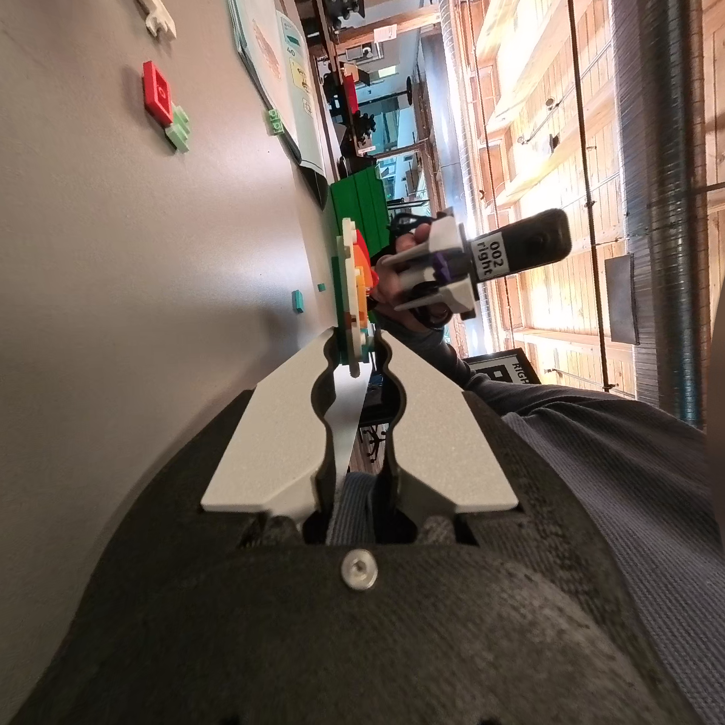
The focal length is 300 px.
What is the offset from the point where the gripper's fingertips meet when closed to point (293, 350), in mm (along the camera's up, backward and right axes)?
(-7, -54, -47)

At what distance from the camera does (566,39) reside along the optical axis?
140.36 inches

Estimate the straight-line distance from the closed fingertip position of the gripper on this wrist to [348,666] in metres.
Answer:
0.12

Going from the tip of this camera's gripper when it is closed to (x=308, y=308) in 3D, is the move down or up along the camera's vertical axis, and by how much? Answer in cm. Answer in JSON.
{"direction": "up", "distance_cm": 3.2}

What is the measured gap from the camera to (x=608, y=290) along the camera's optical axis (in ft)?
8.27

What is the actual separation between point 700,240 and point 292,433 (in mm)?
2962

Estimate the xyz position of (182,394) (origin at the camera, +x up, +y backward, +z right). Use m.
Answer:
(-0.010, -0.093, -0.055)

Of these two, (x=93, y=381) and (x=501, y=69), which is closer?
(x=93, y=381)

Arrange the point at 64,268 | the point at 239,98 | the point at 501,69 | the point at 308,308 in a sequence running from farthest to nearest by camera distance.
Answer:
the point at 501,69
the point at 308,308
the point at 239,98
the point at 64,268

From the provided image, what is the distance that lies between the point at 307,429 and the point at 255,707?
50 mm

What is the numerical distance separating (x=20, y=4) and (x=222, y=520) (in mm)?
120

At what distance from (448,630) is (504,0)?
6853 millimetres

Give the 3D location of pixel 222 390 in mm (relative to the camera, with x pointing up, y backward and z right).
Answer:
(-10, -115, -53)

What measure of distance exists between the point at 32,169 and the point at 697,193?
2993mm

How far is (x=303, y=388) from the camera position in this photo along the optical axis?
95mm

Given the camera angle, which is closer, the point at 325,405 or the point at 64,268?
the point at 64,268

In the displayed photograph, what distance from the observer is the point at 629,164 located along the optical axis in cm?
211.2

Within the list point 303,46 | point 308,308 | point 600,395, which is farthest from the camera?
point 303,46

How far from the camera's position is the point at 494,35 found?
4756 millimetres

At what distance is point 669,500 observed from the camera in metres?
0.20

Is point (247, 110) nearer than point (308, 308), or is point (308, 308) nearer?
point (247, 110)

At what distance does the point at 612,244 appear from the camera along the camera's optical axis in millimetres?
3170

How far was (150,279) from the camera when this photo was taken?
0.292 feet

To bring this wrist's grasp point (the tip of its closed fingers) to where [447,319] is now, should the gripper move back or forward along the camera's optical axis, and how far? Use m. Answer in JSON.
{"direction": "forward", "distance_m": 0.145}

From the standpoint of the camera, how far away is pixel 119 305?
7.7 cm

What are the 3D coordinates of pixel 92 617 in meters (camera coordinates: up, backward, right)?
(-0.040, -0.048, -0.042)

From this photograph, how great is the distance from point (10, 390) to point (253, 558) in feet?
0.17
